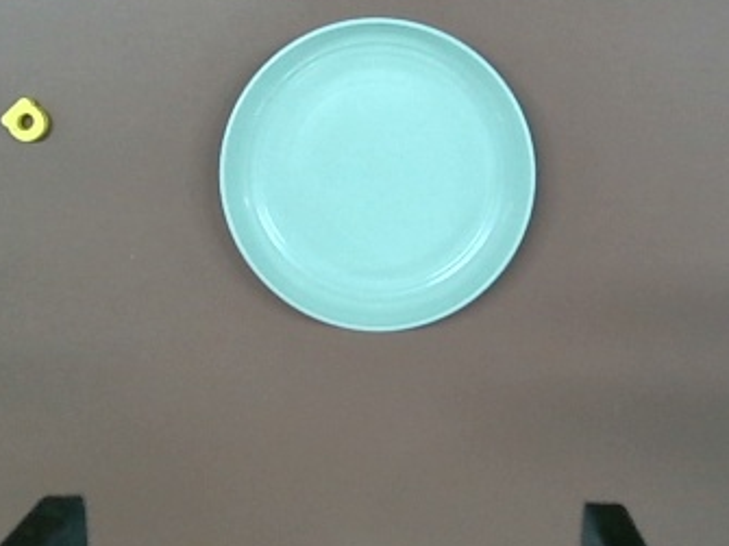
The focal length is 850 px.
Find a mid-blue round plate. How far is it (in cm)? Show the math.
Pixel: (379, 166)
Opposite edges: (220, 174), (534, 174)
Size in the image = 534 − 220 = 314 px
Physical size ≈ 19.7 cm
Distance from the camera = focal length × physical size / size in the image = 850 × 19.7 / 314 = 53.3 cm
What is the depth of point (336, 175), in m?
0.552
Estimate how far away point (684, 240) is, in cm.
55.9
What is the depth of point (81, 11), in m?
0.541
